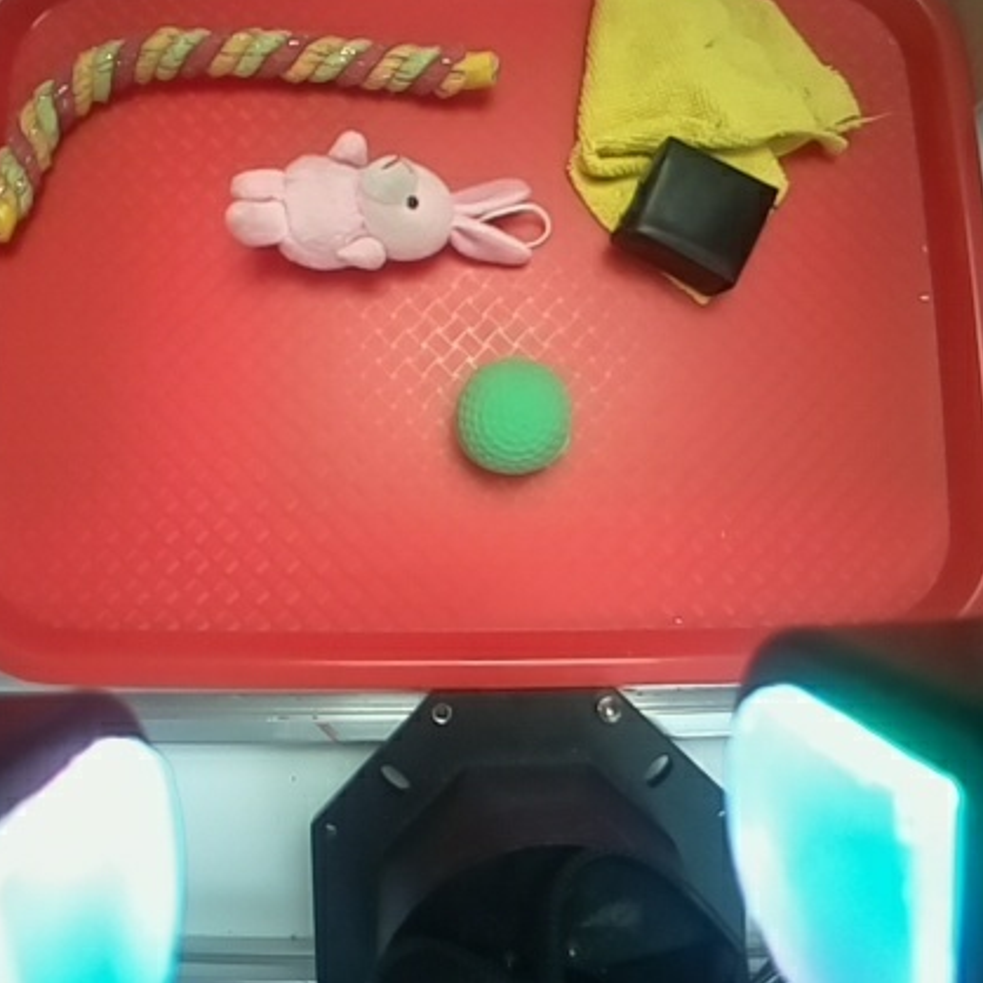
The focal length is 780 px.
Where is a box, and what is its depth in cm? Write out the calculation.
Position in the image: (697, 215)
Edge pixels: (639, 189), (752, 248)
Apparent size = √((752 - 639)² + (248 - 189)²) = 127 px
Real size ≈ 4.6 cm
Distance from the camera = focal length × real size / apparent size = 780 × 4.6 / 127 = 28.3 cm
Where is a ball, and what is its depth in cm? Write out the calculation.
Position in the image: (518, 415)
Edge pixels: (513, 358), (513, 476)
Apparent size = 476 - 358 = 118 px
Real size ≈ 4.1 cm
Distance from the camera = focal length × real size / apparent size = 780 × 4.1 / 118 = 27.1 cm
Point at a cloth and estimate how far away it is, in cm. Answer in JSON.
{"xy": [709, 71], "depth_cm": 28.2}
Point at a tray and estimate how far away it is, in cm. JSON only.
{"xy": [29, 577], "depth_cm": 28.5}
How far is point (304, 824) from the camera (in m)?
0.285
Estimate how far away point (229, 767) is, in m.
0.286
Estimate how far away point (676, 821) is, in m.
0.261
